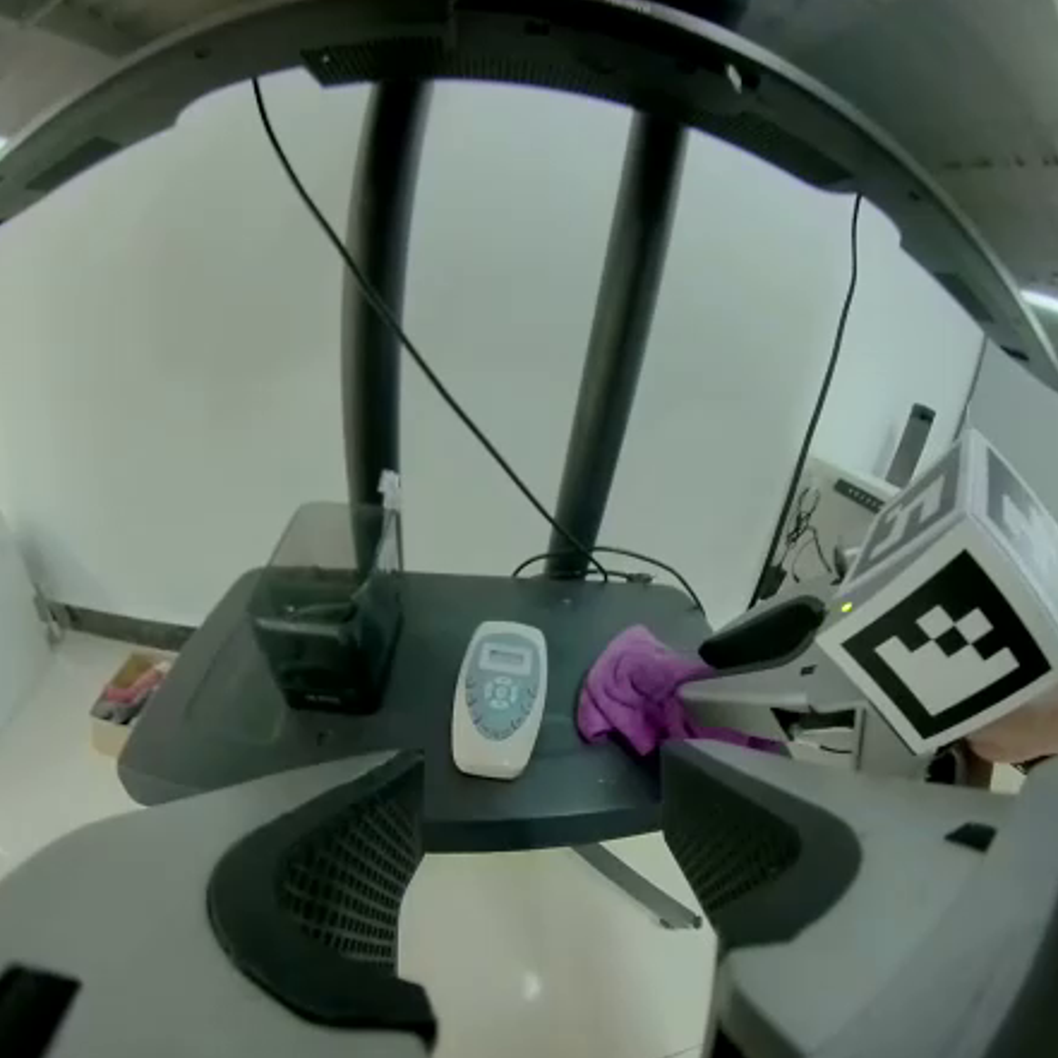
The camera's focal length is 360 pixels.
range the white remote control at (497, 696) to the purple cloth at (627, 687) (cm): 8.6
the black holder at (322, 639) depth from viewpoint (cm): 18.1
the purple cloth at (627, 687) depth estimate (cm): 23.4
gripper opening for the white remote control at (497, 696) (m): 0.055
